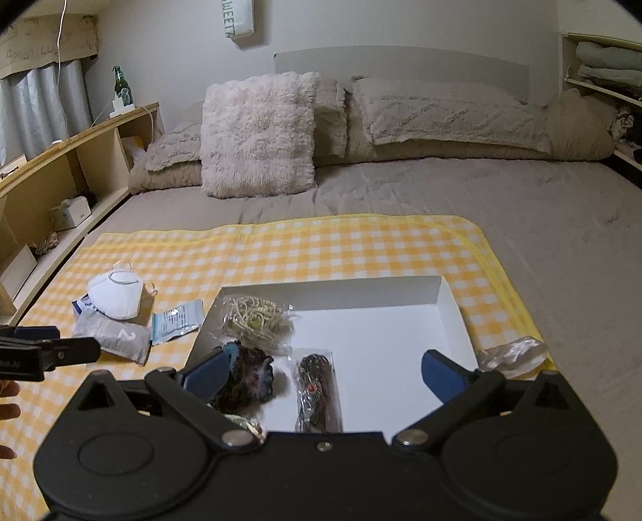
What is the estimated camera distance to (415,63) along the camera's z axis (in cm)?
95.9

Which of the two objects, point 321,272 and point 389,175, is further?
point 389,175

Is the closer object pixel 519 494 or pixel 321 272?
pixel 519 494

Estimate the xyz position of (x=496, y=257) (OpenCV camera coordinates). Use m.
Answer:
(0.301, -0.038, 0.476)

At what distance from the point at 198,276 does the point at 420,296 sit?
1.294 feet

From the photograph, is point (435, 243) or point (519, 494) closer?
point (519, 494)

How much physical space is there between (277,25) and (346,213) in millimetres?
922

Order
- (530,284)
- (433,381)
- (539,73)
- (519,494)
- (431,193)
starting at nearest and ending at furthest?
(519,494)
(433,381)
(530,284)
(431,193)
(539,73)

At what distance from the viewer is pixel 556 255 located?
0.45 m

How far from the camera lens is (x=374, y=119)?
2.725 feet

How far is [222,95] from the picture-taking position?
71.4cm

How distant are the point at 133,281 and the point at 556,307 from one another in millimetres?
711

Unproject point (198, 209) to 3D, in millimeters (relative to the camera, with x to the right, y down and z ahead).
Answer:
(-366, -195, 764)

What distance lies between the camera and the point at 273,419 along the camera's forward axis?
0.30 metres

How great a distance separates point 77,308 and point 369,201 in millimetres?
657

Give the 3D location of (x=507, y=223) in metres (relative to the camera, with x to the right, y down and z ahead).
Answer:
(0.385, -0.120, 0.556)

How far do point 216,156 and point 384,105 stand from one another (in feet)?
1.77

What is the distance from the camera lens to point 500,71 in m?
0.93

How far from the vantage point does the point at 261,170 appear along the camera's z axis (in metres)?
0.73

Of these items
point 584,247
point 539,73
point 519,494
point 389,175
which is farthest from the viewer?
point 539,73

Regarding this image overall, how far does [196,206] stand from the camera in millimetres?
776

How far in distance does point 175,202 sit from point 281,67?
703 millimetres

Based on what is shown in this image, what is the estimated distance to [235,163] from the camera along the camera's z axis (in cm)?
74.2
